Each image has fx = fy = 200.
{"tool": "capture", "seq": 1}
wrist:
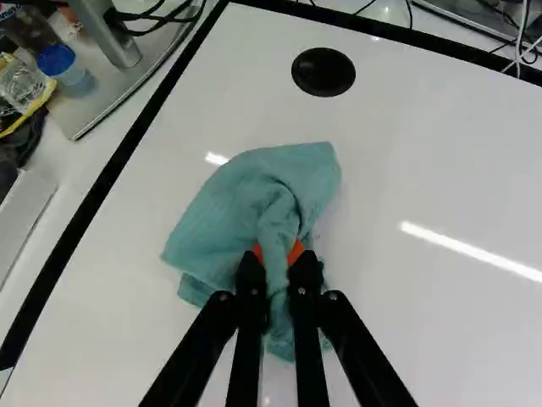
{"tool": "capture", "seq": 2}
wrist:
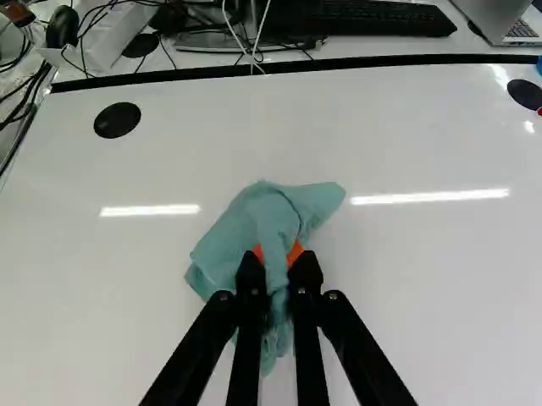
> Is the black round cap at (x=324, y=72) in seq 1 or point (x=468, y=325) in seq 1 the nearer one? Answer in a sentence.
Checking the black round cap at (x=324, y=72) in seq 1 against point (x=468, y=325) in seq 1, the one with less depth is point (x=468, y=325) in seq 1.
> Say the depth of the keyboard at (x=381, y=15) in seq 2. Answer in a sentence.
The keyboard at (x=381, y=15) in seq 2 has a depth from the camera of 43.6 centimetres.
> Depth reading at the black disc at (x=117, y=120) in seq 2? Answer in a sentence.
The camera depth at the black disc at (x=117, y=120) in seq 2 is 38.5 centimetres.
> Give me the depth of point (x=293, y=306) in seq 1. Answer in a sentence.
The distance from the camera to point (x=293, y=306) in seq 1 is 12.2 centimetres.
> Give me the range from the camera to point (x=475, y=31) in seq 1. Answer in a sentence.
The picture puts point (x=475, y=31) in seq 1 at a depth of 29.8 centimetres.
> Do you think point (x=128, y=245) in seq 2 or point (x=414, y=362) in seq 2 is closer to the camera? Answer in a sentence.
Point (x=128, y=245) in seq 2 and point (x=414, y=362) in seq 2 differ in depth, and the closer of them is point (x=414, y=362) in seq 2.
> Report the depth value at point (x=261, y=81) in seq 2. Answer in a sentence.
The picture puts point (x=261, y=81) in seq 2 at a depth of 41.3 centimetres.
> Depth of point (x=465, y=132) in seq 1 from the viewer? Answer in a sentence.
The distance from the camera to point (x=465, y=132) in seq 1 is 25.4 centimetres.
